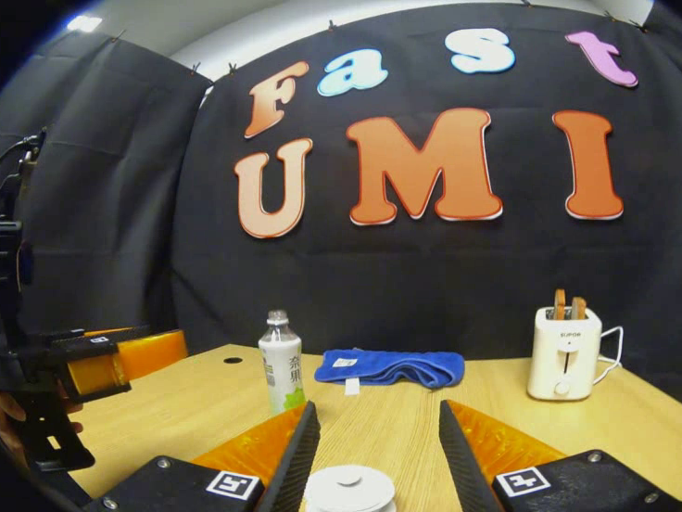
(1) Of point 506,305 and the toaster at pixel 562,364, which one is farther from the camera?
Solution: The more distant is point 506,305.
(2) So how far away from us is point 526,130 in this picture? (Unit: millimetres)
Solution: Its depth is about 513 millimetres.
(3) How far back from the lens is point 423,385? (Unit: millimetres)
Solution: Around 507 millimetres.
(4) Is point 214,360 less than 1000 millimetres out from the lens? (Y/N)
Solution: Y
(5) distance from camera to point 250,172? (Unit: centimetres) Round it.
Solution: The depth is 90 centimetres.
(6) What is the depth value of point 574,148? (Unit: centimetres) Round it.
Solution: It's about 45 centimetres away.
